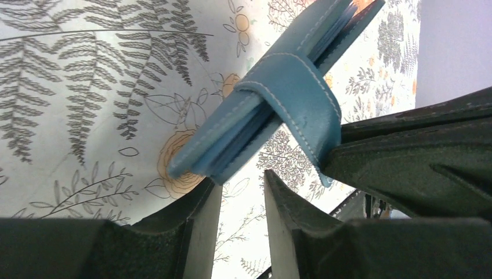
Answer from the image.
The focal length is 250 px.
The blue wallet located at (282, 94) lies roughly 7.5 cm from the fingertips.
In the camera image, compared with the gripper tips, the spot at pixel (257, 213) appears lower.
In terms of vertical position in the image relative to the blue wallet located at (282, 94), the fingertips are further down.
